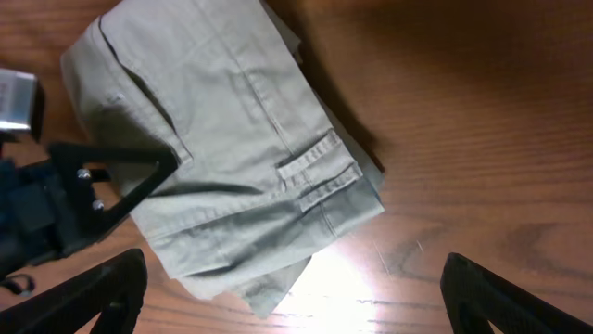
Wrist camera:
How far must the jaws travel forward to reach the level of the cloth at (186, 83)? About 15.5 cm along the axis.
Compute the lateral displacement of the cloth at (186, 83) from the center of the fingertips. Roughly 8.0 cm left for the cloth at (186, 83).
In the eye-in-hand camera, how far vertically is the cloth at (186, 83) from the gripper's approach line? You need 3.4 cm up.
